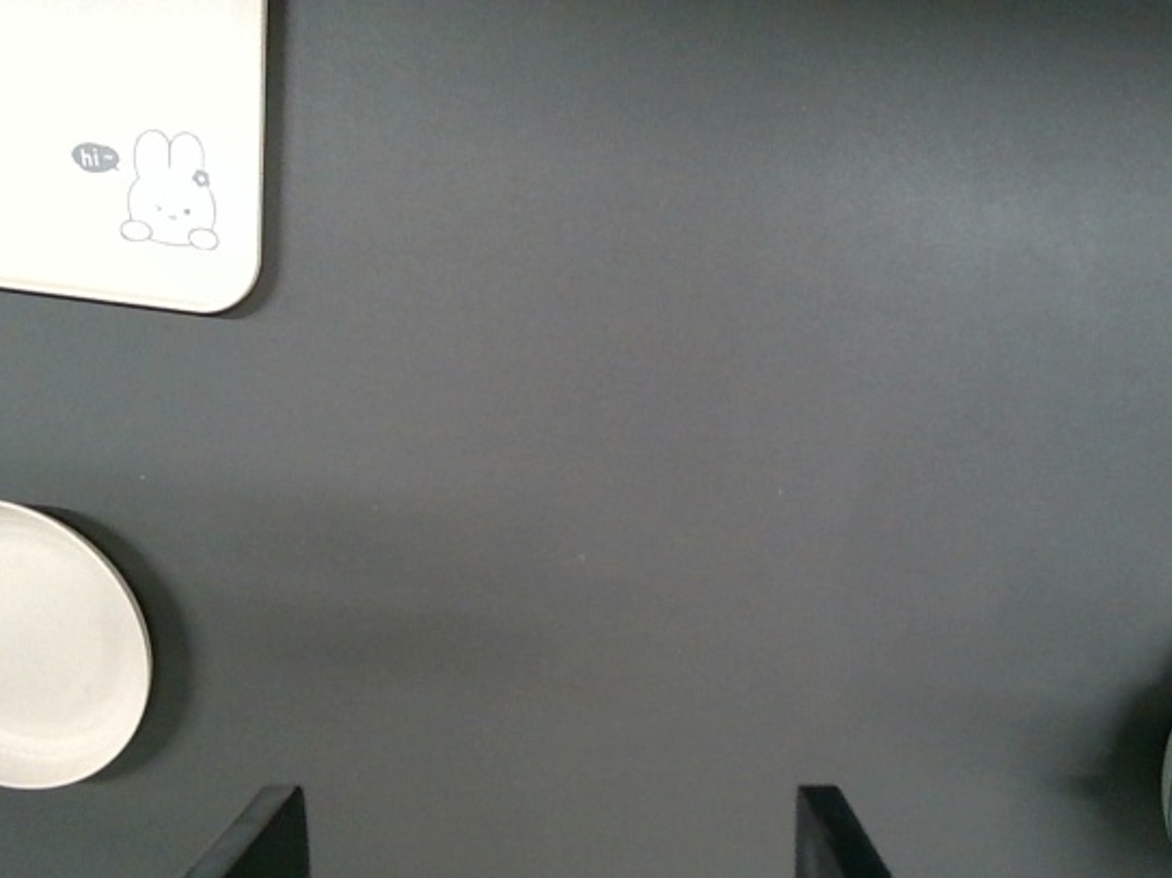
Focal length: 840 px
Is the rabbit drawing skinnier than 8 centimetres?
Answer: Yes
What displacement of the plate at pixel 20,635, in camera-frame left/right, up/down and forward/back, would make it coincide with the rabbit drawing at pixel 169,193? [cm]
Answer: right: 13.8, up: 26.7, back: 7.4
